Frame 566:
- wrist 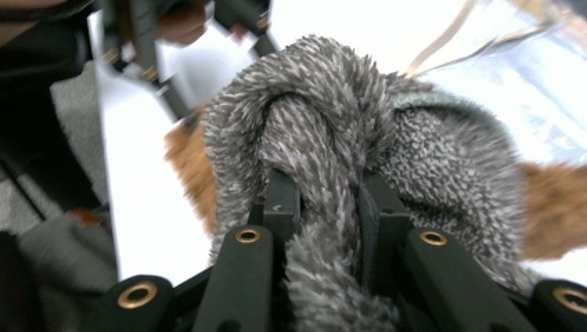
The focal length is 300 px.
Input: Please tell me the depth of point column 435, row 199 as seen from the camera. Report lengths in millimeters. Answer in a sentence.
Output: The camera is separated from point column 435, row 199 by 93 mm.
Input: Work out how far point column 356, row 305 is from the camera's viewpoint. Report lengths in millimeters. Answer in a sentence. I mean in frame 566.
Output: The distance between the lens and point column 356, row 305 is 66 mm.
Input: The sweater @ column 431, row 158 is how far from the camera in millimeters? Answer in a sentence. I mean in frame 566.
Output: The camera's distance to the sweater @ column 431, row 158 comes out to 95 mm.
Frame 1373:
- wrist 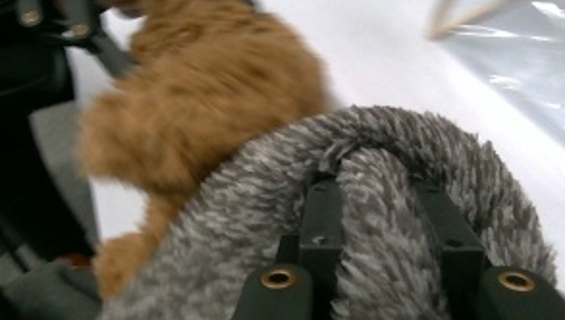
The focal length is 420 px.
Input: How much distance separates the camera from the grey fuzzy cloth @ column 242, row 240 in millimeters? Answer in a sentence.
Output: From the viewpoint of this photo, the grey fuzzy cloth @ column 242, row 240 is 96 mm away.
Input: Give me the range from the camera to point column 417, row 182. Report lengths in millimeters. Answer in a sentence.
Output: Point column 417, row 182 has a depth from the camera of 101 mm.
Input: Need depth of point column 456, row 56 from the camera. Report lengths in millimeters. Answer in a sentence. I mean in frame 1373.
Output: Point column 456, row 56 lies at roughly 333 mm from the camera.
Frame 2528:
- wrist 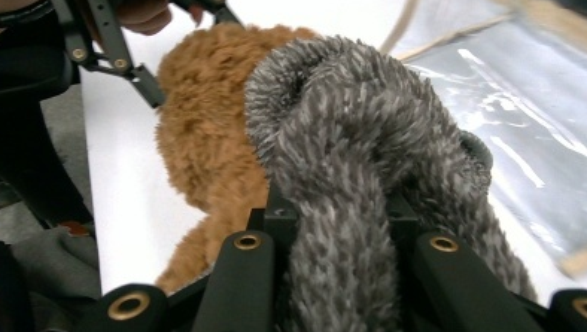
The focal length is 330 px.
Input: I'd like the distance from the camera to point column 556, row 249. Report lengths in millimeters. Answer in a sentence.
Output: The camera's distance to point column 556, row 249 comes out to 221 mm.
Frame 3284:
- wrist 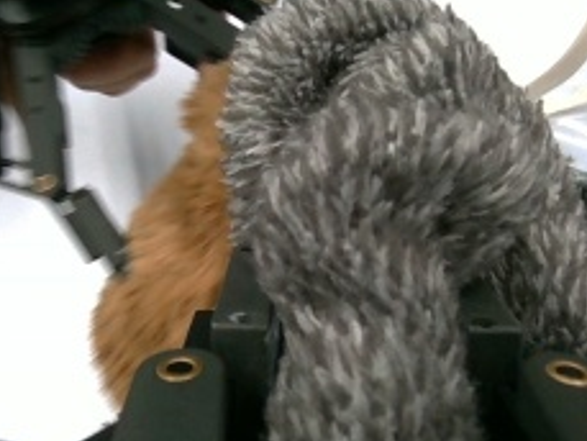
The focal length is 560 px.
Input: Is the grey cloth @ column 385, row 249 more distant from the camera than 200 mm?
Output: no
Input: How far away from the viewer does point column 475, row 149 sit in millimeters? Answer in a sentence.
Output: Point column 475, row 149 appears at a camera distance of 77 mm.
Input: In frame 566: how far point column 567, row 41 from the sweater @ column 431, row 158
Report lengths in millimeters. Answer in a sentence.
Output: The segment joining point column 567, row 41 and the sweater @ column 431, row 158 has a length of 385 mm.
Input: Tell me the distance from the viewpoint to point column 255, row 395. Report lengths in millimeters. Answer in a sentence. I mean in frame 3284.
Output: Looking through the camera, point column 255, row 395 is about 75 mm away.
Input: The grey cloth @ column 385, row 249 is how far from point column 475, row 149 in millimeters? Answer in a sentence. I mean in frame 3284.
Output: The distance from point column 475, row 149 to the grey cloth @ column 385, row 249 is 19 mm.
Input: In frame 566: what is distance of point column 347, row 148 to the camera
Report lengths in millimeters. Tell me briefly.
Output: The depth at point column 347, row 148 is 86 mm.
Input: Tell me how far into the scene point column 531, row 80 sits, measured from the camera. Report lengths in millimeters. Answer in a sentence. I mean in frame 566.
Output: Seen from the camera, point column 531, row 80 lies at a depth of 306 mm.
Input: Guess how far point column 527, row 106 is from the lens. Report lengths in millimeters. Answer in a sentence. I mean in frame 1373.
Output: From where the picture was taken, point column 527, row 106 is about 281 mm away.
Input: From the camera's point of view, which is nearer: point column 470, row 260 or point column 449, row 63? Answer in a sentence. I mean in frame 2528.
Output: Comparing point column 470, row 260 and point column 449, row 63, the smaller distance from the camera belongs to point column 470, row 260.
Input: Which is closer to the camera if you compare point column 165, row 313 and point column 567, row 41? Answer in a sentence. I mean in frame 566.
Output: Of point column 567, row 41 and point column 165, row 313, the one nearer the lens is point column 165, row 313.
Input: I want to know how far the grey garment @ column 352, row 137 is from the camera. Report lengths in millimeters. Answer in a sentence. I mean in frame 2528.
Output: The camera's distance to the grey garment @ column 352, row 137 comes out to 79 mm.
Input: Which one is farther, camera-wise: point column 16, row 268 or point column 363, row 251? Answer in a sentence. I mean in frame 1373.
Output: Seen from the camera, of point column 16, row 268 and point column 363, row 251 the further one is point column 16, row 268.
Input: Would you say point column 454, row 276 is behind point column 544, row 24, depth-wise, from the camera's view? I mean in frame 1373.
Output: no
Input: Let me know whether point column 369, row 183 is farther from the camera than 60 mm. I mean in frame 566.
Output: yes
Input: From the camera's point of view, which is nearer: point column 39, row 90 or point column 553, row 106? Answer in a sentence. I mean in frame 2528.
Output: Comparing point column 39, row 90 with point column 553, row 106, the nearer to the camera is point column 553, row 106.
